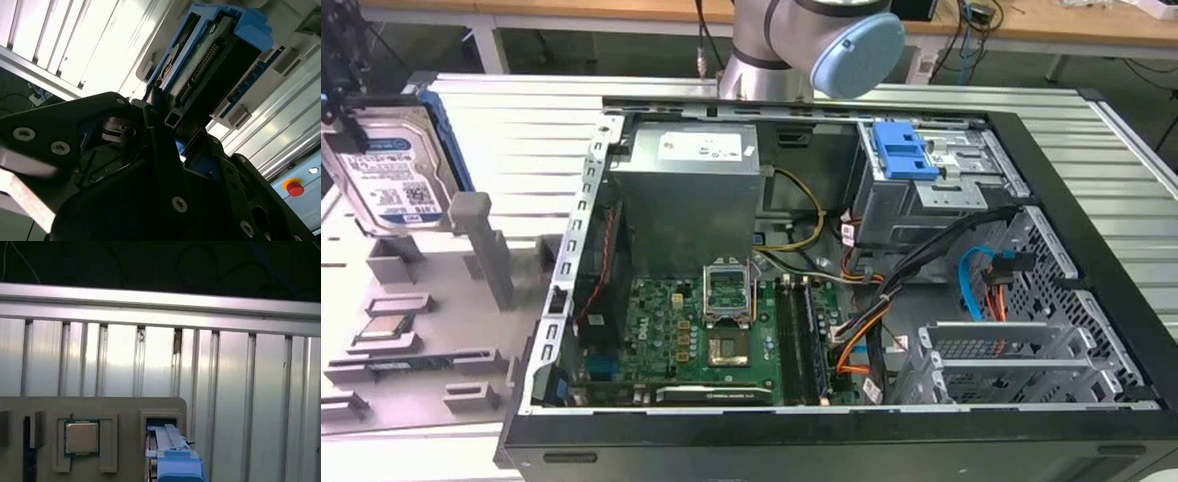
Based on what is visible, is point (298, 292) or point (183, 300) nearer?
point (183, 300)

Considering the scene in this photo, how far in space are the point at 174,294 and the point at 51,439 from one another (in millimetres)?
197

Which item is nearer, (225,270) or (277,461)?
(277,461)

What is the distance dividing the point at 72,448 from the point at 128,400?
74 millimetres

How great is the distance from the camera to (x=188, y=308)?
353 mm

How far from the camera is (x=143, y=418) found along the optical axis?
0.29 m

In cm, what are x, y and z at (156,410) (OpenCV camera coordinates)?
(-0.4, 4.9, 31.8)

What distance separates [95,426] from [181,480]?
0.21 m

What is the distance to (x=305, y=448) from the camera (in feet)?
1.12

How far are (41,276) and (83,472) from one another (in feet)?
3.39

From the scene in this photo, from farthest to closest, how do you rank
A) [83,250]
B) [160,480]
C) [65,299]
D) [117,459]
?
[83,250] > [65,299] > [117,459] > [160,480]

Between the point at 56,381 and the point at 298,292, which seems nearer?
the point at 56,381

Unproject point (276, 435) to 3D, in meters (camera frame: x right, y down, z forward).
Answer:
(0.125, 0.079, 0.341)

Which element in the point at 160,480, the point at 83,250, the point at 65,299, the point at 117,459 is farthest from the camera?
the point at 83,250

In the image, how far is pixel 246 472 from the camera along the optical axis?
33.6 centimetres

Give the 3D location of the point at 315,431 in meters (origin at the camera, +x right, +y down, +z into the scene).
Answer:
(0.169, 0.075, 0.344)

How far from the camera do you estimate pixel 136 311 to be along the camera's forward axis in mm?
350

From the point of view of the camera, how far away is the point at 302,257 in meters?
1.24

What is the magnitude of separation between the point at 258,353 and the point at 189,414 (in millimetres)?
100

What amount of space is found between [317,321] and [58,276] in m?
1.03

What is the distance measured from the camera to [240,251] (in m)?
1.23

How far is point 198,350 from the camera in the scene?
34.7 cm

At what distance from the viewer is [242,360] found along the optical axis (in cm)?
34.8
